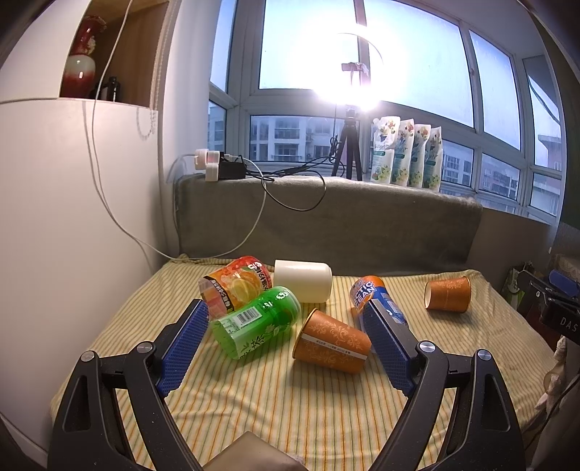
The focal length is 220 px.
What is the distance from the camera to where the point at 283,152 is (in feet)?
4.045

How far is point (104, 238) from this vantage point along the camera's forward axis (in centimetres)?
32.2

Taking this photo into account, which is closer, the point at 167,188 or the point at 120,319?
the point at 120,319

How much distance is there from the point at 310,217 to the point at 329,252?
0.310 ft

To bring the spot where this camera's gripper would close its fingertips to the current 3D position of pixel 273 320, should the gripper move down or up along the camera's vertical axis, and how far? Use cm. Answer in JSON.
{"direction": "down", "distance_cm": 6.9}

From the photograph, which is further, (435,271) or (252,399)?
(435,271)

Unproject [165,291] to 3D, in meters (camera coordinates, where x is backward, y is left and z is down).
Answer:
(-0.385, 0.236, 0.100)

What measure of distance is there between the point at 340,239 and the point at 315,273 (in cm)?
17.3

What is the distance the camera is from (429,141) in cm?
58.7

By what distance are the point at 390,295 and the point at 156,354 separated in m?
0.429

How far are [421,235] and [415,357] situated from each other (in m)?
0.524

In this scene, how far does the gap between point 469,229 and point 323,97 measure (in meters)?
1.019

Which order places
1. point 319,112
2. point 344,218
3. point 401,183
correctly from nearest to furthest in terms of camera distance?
point 344,218
point 401,183
point 319,112

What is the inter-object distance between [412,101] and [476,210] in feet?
3.300

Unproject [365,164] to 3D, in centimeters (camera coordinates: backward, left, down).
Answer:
(-116.4, -45.0, -43.7)

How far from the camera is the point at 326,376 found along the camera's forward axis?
9.31 inches

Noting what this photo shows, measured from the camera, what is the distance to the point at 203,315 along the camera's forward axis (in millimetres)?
103

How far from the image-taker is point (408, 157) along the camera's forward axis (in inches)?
23.04

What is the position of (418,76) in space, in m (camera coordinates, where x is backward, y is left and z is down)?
(-0.946, -0.853, -1.060)

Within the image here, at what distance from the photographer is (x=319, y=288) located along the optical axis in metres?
0.357

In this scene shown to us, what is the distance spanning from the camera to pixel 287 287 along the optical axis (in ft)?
1.160

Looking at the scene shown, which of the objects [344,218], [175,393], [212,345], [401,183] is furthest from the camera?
[401,183]

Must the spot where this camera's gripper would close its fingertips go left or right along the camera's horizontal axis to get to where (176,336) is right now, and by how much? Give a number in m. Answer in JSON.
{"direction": "left", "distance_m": 0.044}

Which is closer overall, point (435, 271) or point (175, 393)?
point (175, 393)

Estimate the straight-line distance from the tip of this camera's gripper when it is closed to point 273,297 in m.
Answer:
0.176

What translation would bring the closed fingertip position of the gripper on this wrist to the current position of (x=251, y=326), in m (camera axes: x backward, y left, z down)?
(-0.126, 0.042, 0.070)

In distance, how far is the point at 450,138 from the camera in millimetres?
1046
